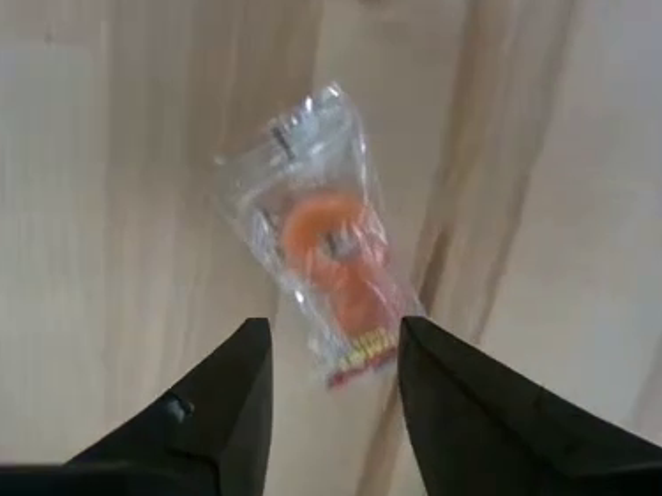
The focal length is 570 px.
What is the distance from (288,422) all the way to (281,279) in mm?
46

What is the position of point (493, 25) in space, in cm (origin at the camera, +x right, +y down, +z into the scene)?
(3.6, -4.9, 12.9)

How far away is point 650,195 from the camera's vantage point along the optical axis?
6.03 inches

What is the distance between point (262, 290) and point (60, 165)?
0.056 meters

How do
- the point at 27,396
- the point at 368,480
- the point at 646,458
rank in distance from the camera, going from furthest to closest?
the point at 368,480, the point at 27,396, the point at 646,458

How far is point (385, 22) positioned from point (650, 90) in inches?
2.66

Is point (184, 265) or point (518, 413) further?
point (184, 265)

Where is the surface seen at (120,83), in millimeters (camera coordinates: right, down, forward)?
(-45, -35, 120)

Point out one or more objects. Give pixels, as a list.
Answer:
- clear wrapper (325, 239)

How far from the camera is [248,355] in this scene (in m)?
0.085

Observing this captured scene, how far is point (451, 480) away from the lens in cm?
8.4

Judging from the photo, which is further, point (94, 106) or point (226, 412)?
point (94, 106)

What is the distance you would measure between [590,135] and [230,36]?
0.293 ft

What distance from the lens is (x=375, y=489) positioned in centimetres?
18.0

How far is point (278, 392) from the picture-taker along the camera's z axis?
15.9cm

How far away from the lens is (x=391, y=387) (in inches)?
6.50

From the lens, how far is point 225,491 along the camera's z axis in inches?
2.29

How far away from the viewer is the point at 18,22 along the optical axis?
0.112 m
